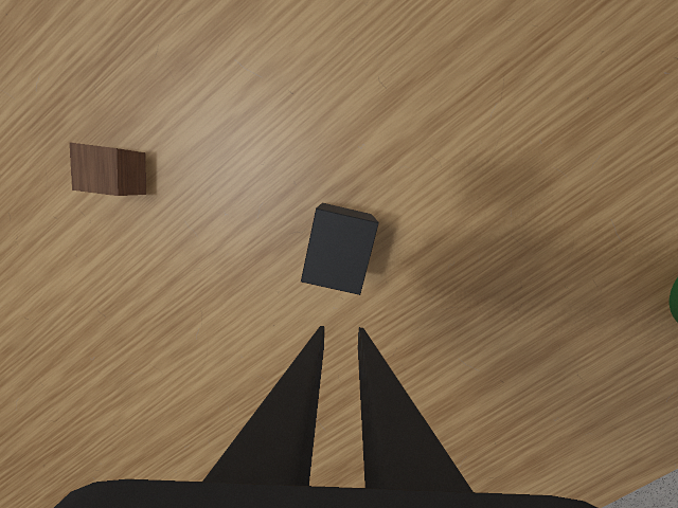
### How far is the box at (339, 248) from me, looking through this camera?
10.3in.

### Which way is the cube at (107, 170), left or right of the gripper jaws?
Left.

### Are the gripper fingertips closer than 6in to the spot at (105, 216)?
No.

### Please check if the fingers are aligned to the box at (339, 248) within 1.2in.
Yes.

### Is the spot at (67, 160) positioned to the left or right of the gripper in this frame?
Left.

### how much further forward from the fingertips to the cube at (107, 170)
6.1in.

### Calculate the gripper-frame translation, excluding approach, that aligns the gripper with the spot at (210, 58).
Left by 5.0in and up by 7.2in.

